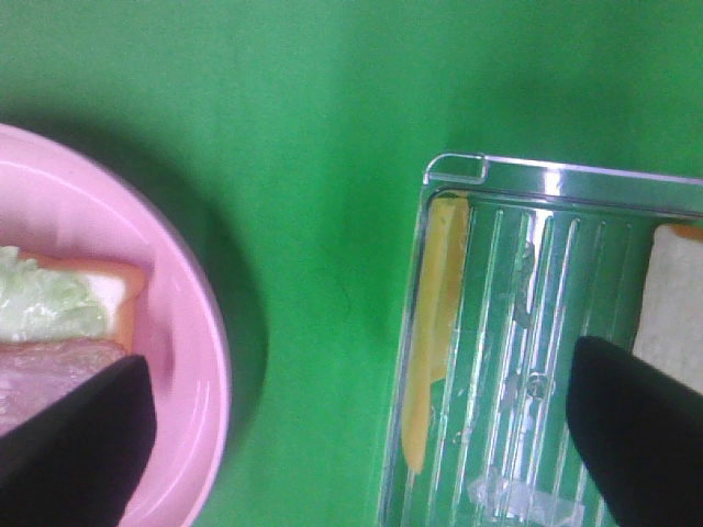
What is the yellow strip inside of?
The clear plastic container
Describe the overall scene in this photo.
A pink plate holding what looks like toy or real sandwich ingredients sits on the left of a green surface. To the right is a clear, ridged plastic container with a yellow strip along its inside edge and a pale, bread-like piece. Two dark gripper fingers reach in from the lower corners.
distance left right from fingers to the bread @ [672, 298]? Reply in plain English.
Maybe 126 millimetres to the right.
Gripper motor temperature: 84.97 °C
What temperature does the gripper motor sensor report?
The gripper motor sensor reports 84.97 °C.
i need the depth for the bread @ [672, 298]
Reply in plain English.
Depth: 215 millimetres.
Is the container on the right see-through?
Yes, it is see-through.
